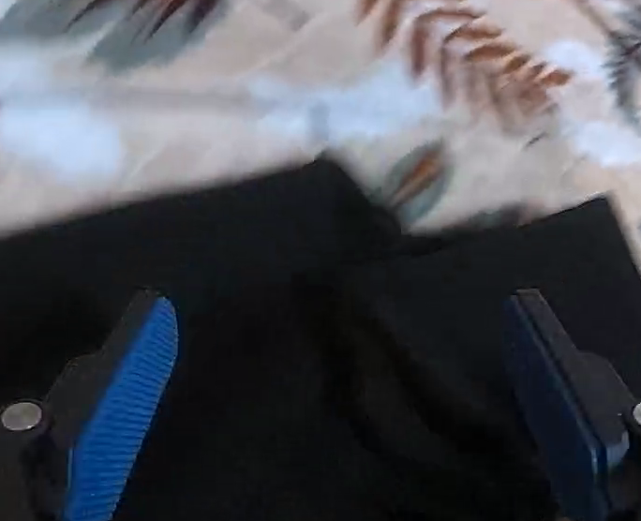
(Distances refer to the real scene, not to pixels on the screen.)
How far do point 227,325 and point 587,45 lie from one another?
0.35 meters

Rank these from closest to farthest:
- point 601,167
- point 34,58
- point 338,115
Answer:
point 34,58 < point 338,115 < point 601,167

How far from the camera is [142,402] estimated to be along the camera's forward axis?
0.10 meters

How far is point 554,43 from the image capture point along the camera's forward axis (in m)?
0.36

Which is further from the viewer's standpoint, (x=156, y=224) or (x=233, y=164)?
(x=233, y=164)

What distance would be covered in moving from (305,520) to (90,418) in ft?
0.34

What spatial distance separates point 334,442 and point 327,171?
0.10m

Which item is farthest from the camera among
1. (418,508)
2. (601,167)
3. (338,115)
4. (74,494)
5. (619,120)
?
(619,120)

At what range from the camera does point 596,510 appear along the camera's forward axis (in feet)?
0.23

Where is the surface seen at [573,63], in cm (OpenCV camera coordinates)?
(17.7, -13.2, 35.8)

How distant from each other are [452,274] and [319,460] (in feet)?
0.25

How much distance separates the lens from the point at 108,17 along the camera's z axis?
0.22 meters

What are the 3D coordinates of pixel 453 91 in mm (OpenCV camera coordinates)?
(71, -89, 292)

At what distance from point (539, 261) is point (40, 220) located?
182mm

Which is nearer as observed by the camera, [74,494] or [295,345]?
[74,494]

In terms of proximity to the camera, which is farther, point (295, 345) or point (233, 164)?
point (233, 164)

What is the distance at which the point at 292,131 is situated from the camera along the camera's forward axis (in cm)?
23.6

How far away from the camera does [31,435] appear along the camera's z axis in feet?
0.24

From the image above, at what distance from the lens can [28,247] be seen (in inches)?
6.32

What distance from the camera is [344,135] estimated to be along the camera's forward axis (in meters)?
0.25

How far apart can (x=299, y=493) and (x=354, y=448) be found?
0.02 metres

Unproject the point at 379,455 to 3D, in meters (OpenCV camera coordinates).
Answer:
(0.018, 0.063, 0.178)

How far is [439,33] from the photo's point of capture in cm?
30.3
